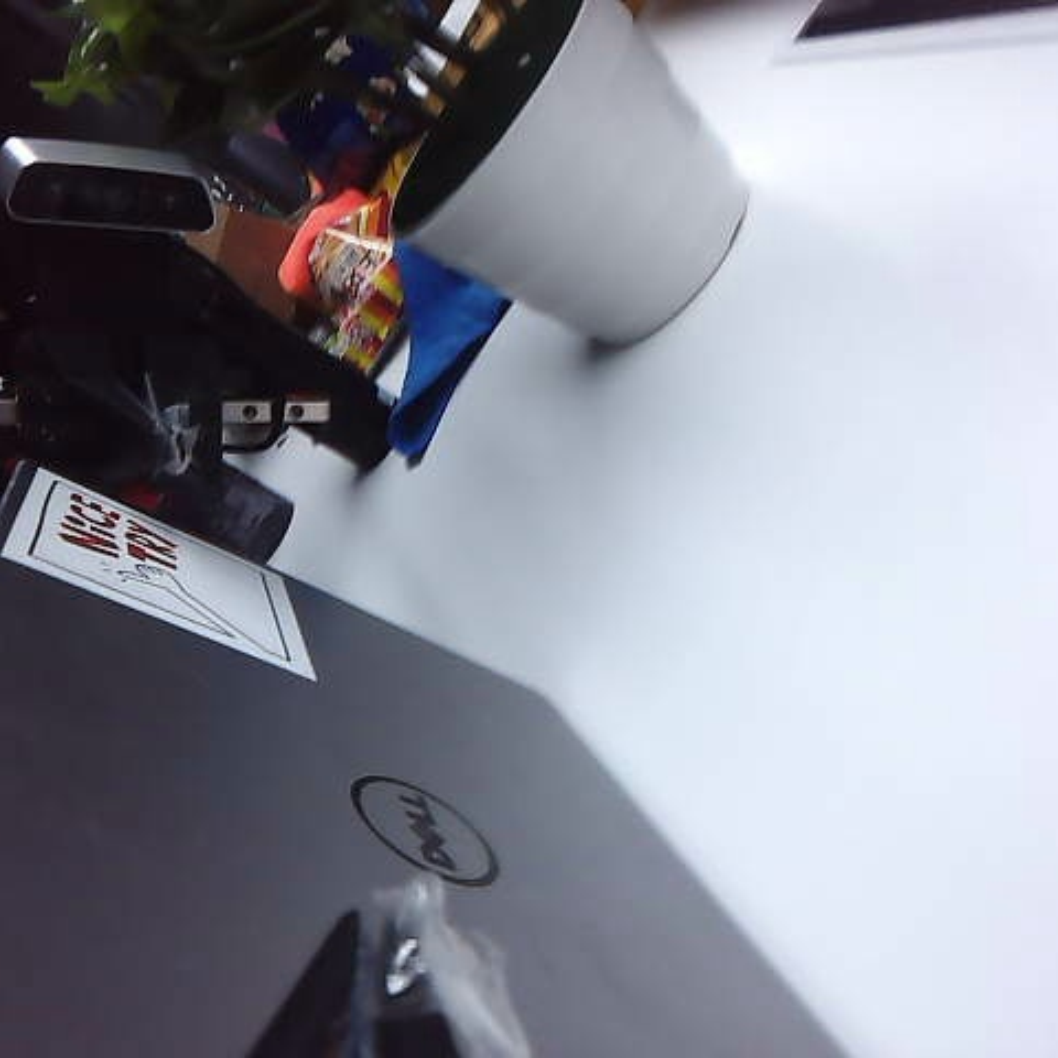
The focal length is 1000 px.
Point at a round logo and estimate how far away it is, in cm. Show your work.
Pixel: (424, 829)
Edges: (351, 786), (498, 875)
Apparent size = sqrt((498 - 351)^2 + (875 - 786)^2) = 172 px
Physical size ≈ 4.0 cm
Distance = focal length * physical size / apparent size = 1000 * 4.0 / 172 = 23.3 cm
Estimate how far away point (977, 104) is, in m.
0.410
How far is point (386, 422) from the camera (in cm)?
77.8
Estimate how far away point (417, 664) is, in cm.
35.5
